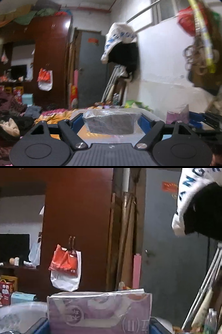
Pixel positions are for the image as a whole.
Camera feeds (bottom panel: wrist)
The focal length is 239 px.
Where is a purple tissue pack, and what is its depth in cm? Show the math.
Pixel: (98, 322)
Edge pixels: (49, 323), (148, 321)
Apparent span = √((148 − 49)² + (323 − 321)²) = 99 px
Real span ≈ 5.4 cm
Distance from the camera = focal length × real span ÷ apparent span = 239 × 5.4 ÷ 99 = 13.0 cm
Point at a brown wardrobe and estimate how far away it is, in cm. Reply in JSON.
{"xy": [82, 197], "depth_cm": 246.4}
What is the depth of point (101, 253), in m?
2.43
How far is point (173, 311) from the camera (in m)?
2.55
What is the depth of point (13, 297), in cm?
252.0
